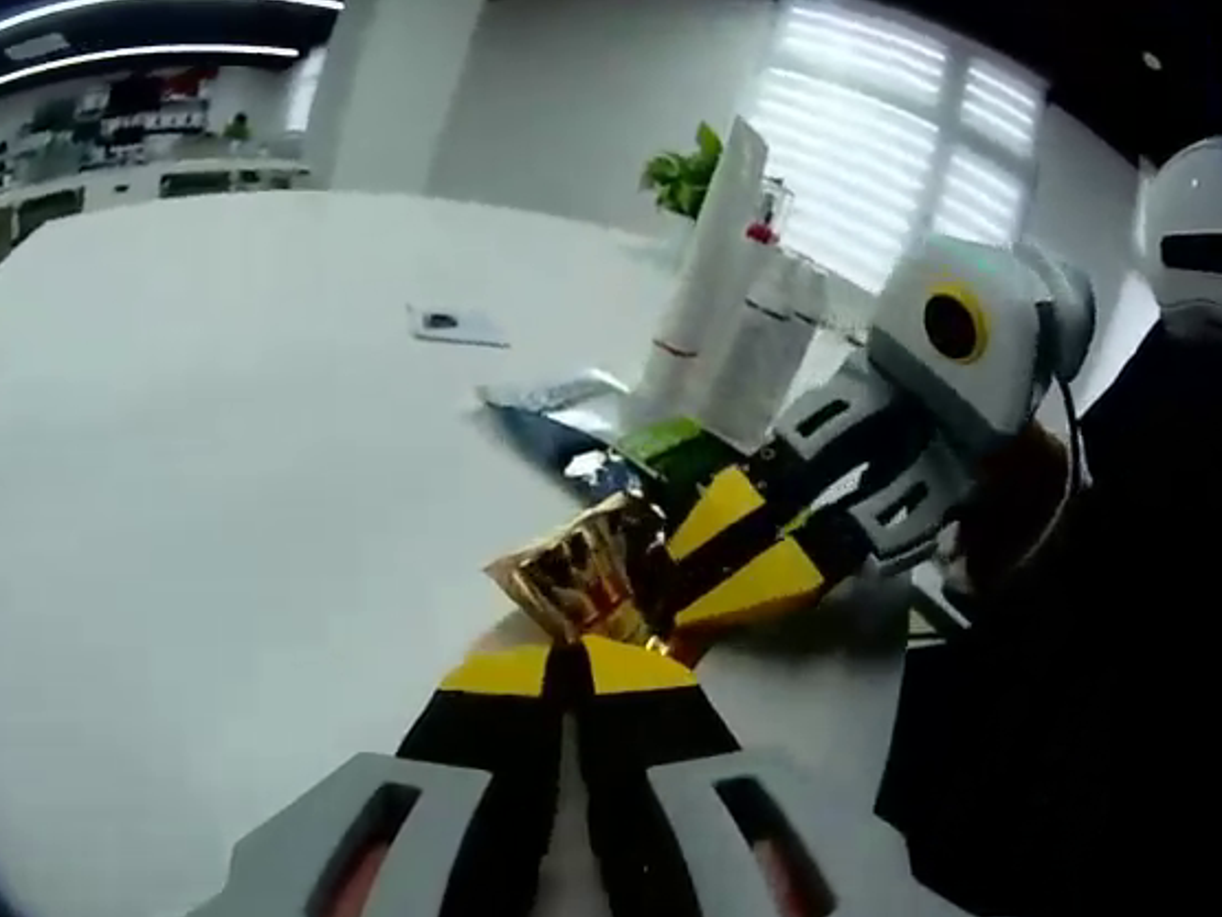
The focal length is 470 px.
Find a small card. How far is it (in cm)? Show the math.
Position in the image: (434, 322)
Edges: (410, 320), (500, 330)
Apparent span = √((500 - 410)² + (330 - 320)²) = 91 px
True span ≈ 6.5 cm
Depth = focal length · true span / apparent span = 470 · 6.5 / 91 = 33.6 cm
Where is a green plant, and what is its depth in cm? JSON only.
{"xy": [673, 174], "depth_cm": 100.8}
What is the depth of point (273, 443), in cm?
16.2
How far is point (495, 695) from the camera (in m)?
0.078
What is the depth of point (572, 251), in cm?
75.8
